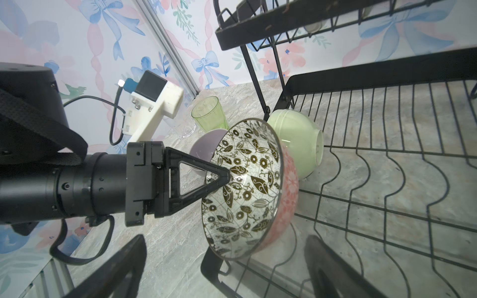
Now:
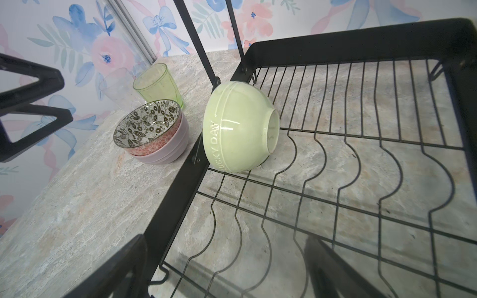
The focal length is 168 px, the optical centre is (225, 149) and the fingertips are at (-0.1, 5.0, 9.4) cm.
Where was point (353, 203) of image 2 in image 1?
[400, 210]
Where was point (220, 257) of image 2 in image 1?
[276, 256]
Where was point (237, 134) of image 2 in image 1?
[289, 150]
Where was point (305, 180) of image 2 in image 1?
[351, 190]
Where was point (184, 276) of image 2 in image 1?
[248, 267]
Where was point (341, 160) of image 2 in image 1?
[385, 173]
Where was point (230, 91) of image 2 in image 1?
[283, 118]
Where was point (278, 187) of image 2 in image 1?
[326, 195]
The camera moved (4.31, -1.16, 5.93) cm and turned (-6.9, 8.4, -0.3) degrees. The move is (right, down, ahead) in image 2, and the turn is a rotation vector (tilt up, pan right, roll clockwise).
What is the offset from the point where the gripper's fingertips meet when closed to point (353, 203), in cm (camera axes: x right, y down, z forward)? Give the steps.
Match in image 1: (400, 210)
Lens distortion: small
Corrected for the turn = (400, 210) rotated by (6.9, -8.4, 0.3) degrees = (351, 183)
Disparity in y = 183 − 203 = -20 px
Pixels from centre = 183 − 149 = 34 px
Depth = (focal length × move down − pixels from centre × move ahead) ÷ disparity = (168 × (-1.16) − 34 × 5.93) ÷ (-20) = (-194.88 − 201.62) ÷ (-20) = -396.5 ÷ (-20) = 19.8 cm
Right of the camera ≈ 15.2 cm
Down from the camera ≈ 6.0 cm
Offset = (right, down, depth) − fingertips = (15.2, 6.0, 19.8) − (-0.1, 5.0, 9.4) = (15.3, 1.0, 10.4) cm
Would the fingertips close on that exact spot? no
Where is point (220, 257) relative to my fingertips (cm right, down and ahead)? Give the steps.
Match in image 1: (276, 256)
Lens distortion: small
Corrected for the turn = (276, 256) rotated by (6.9, -8.4, 0.3) degrees = (247, 227)
Disparity in y = 227 − 257 = -30 px
Pixels from centre = 227 − 149 = 78 px
Depth = (focal length × move down − pixels from centre × move ahead) ÷ disparity = (168 × (-1.16) − 78 × 5.93) ÷ (-30) = (-194.88 − 462.54) ÷ (-30) = -657.42 ÷ (-30) = 21.9 cm
Right of the camera ≈ -0.7 cm
Down from the camera ≈ 13.4 cm
Offset = (right, down, depth) − fingertips = (-0.7, 13.4, 21.9) − (-0.1, 5.0, 9.4) = (-0.6, 8.4, 12.5) cm
Would the fingertips close on that exact spot? no
